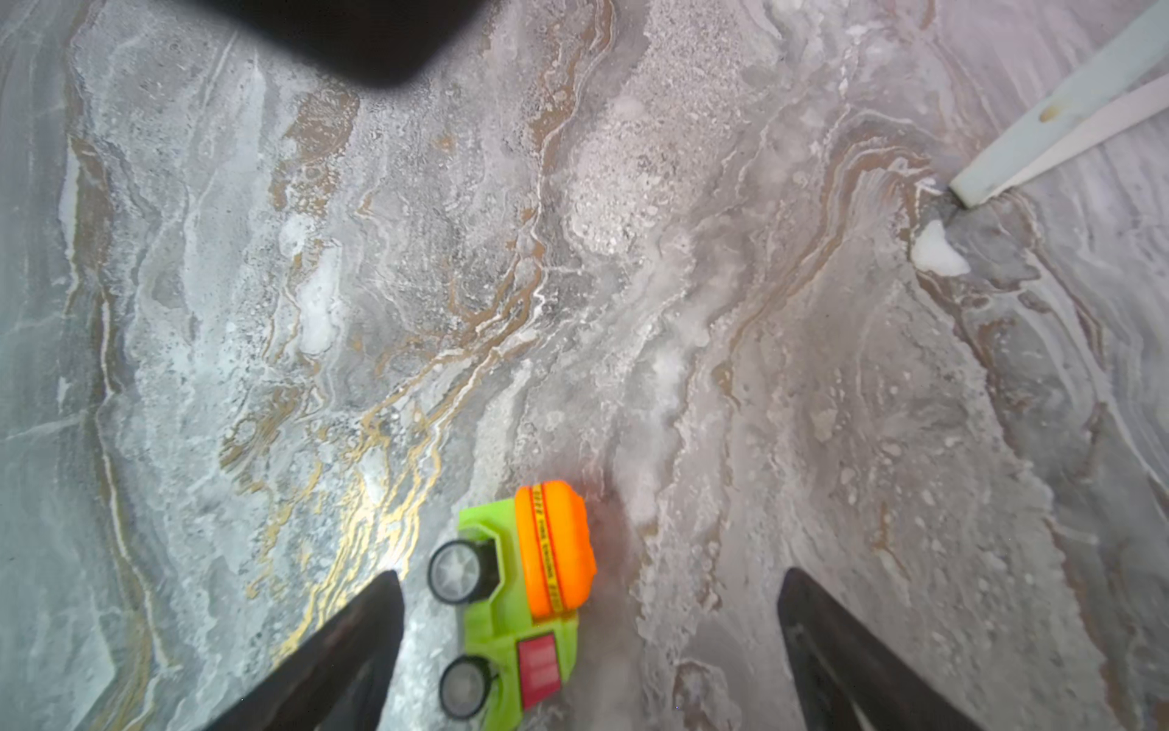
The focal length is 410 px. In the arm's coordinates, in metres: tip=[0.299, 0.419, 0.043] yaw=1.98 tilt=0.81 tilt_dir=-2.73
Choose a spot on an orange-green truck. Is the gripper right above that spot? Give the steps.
Orange-green truck: at (516, 596)
Going straight down, the gripper lands at: (587, 588)
Gap right in the image ≈ -0.017 m
Gap up in the image ≈ -0.002 m
Image right, in the arm's axes = (cos(yaw), sin(yaw)) = (cos(1.98), sin(1.98)) = (-0.398, 0.917)
Image up, in the arm's axes = (-sin(yaw), cos(yaw)) = (-0.917, -0.398)
Move = gap right × image right + gap up × image up = -0.017 × (-0.398, 0.917) + (-0.002) × (-0.917, -0.398) = (0.009, -0.015) m
Goal = tip + move = (0.299, 0.419) + (0.009, -0.015) = (0.308, 0.404) m
Length of the move = √(0.009² + (-0.015)²) = 0.017 m
Lined up (within 0.02 m)? 0.017 < 0.02, so yes
